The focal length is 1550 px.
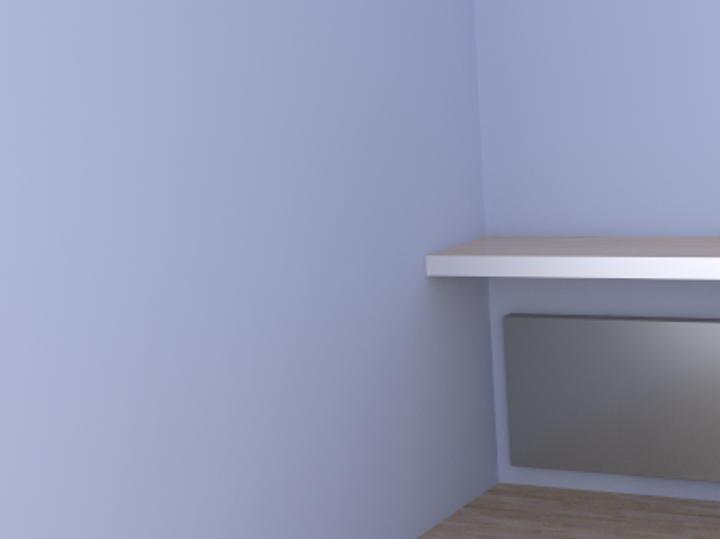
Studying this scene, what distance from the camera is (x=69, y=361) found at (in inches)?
128

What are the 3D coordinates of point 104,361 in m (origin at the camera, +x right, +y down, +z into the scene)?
(-0.55, 0.20, 3.36)

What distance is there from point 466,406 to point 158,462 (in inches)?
67.0

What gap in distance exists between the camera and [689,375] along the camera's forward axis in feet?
15.8

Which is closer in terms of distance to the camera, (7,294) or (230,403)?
(7,294)

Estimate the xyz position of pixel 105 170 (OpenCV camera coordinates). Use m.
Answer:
(-0.55, -0.22, 3.36)

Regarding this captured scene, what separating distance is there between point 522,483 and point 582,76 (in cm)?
138

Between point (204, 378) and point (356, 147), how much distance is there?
97cm

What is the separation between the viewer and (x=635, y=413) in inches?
194

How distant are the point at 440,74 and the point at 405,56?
0.25 meters

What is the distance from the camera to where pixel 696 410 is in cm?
483

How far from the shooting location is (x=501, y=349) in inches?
205

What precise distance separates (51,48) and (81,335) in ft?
1.99

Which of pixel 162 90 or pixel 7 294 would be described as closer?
pixel 7 294

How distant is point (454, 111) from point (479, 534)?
1.32m

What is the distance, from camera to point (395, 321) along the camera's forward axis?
15.0 ft

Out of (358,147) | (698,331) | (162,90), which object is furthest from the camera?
(698,331)

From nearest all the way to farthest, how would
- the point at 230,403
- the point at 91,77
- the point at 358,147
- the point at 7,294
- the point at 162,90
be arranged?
1. the point at 7,294
2. the point at 91,77
3. the point at 162,90
4. the point at 230,403
5. the point at 358,147

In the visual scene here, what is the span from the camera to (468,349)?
505 cm

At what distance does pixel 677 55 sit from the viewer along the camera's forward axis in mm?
4772

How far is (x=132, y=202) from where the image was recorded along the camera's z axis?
3.44 metres

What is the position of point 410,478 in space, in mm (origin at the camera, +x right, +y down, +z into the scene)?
(152, 628, 4683)

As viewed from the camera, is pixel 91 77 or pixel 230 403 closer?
pixel 91 77
